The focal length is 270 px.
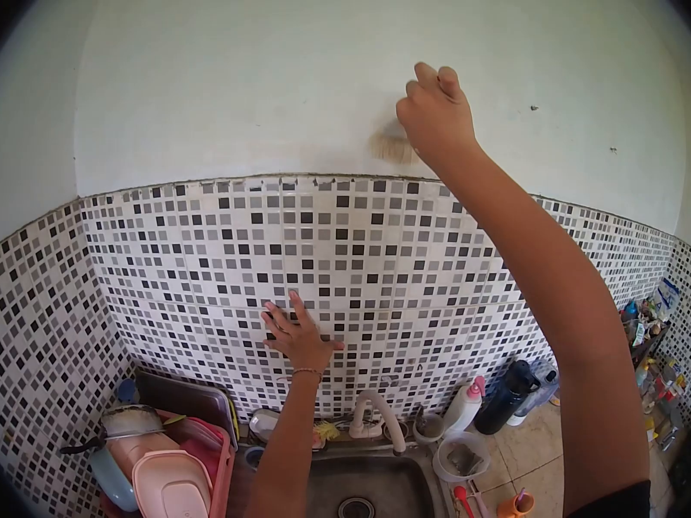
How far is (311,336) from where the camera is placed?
19.40 inches

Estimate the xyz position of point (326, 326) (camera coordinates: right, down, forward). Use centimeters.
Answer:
(-3.8, 13.6, 52.3)

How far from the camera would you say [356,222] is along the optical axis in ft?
1.424

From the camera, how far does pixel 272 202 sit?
1.348 feet

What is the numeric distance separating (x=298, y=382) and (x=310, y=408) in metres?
0.049

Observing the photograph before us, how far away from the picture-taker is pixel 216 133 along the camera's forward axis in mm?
374

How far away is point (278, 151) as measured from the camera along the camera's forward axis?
39.4 centimetres

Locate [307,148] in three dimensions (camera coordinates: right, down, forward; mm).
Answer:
(-61, -176, 395)

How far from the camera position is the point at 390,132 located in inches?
14.49

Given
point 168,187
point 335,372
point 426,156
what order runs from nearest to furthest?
point 426,156
point 168,187
point 335,372

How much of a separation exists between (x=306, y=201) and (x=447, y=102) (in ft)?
0.871

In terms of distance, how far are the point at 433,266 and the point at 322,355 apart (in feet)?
0.873

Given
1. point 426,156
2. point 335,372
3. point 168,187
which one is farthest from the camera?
point 335,372

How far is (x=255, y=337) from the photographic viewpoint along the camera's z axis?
1.739 feet

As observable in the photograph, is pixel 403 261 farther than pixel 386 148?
Yes

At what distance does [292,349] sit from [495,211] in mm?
426

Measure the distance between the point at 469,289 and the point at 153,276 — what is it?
26.37 inches

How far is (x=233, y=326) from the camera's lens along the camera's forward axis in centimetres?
51.5

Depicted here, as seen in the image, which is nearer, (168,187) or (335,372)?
(168,187)

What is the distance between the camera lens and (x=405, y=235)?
1.469 ft

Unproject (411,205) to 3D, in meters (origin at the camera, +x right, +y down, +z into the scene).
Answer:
(0.109, -0.090, 0.427)

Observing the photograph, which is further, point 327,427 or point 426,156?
point 327,427

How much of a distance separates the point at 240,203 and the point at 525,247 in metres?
0.403
